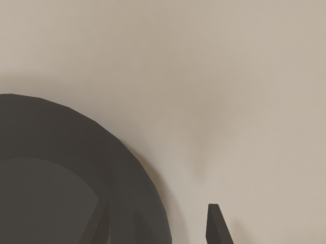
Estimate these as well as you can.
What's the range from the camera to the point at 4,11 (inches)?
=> 5.7
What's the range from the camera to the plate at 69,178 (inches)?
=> 5.9
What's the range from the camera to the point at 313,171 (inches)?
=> 5.8
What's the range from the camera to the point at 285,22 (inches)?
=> 5.4
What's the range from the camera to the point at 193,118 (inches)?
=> 5.8
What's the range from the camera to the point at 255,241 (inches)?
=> 6.1
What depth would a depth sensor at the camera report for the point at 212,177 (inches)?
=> 5.9
